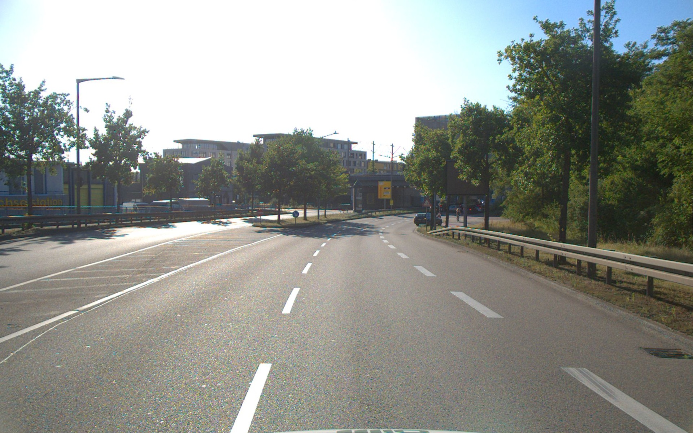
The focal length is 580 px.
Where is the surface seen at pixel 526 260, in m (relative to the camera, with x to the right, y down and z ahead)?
(5.42, 1.41, 18.17)

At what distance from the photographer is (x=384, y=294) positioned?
1106 centimetres

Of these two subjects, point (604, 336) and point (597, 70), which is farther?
point (597, 70)

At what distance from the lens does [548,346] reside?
7.00 metres

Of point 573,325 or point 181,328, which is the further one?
point 573,325

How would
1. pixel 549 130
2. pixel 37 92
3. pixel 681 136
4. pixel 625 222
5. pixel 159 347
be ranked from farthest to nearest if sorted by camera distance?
pixel 37 92 → pixel 625 222 → pixel 681 136 → pixel 549 130 → pixel 159 347

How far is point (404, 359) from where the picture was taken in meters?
6.32

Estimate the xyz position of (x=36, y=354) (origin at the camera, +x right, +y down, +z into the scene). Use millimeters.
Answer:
(-3356, 1436, 6209)

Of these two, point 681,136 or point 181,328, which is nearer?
point 181,328

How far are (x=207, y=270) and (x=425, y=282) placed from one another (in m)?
5.64

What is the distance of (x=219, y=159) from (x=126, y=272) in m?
52.8

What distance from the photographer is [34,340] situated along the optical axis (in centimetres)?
688

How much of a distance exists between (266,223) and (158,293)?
40.8 meters

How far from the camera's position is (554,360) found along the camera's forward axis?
20.7 feet

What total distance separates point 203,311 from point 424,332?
347 cm

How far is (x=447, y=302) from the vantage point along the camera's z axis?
34.1ft

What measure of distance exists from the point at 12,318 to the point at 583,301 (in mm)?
9610

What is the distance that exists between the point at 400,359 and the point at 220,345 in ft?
6.93

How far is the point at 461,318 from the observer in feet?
28.2

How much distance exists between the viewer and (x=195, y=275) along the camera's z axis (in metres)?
14.0

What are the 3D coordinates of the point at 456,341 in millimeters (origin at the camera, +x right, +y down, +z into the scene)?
(1278, 1509, 7179)

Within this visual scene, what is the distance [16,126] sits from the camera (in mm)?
28279

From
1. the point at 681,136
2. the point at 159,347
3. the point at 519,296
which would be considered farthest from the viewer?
the point at 681,136
